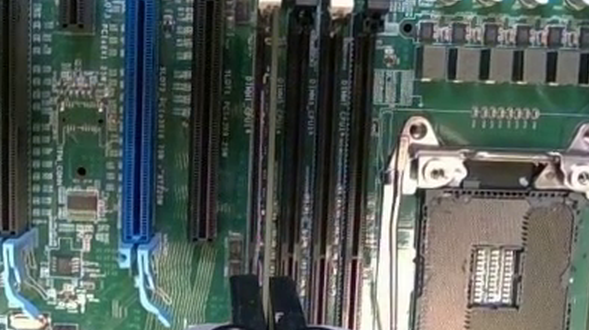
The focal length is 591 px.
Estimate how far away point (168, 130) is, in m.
0.189
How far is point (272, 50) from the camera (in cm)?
18.2
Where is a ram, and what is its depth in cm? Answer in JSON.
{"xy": [267, 211], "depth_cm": 18.8}
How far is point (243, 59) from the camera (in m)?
0.186
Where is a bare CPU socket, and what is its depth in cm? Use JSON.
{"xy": [495, 270], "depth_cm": 19.0}
